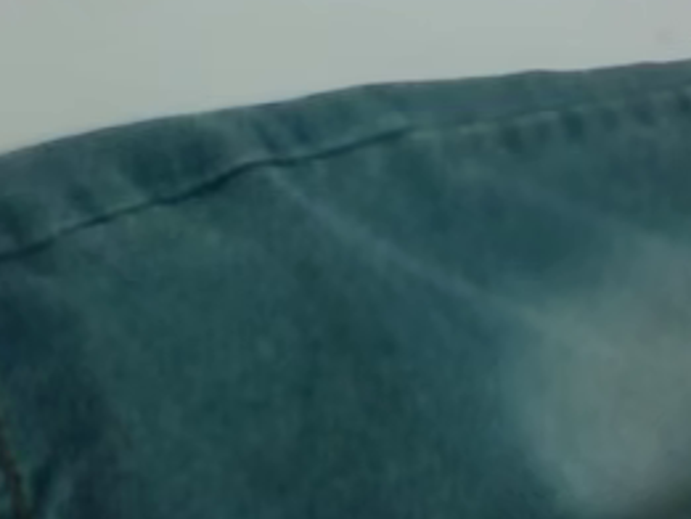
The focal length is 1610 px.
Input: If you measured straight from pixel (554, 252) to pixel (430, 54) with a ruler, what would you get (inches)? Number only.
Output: 2.8
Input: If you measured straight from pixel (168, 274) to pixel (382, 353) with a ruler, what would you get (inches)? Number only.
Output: 2.2
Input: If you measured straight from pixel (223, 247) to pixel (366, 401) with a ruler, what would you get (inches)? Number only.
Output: 1.8
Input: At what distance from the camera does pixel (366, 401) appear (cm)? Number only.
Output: 35.6
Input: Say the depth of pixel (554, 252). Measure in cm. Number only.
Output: 43.4
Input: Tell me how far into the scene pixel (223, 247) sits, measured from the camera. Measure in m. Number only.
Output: 0.359
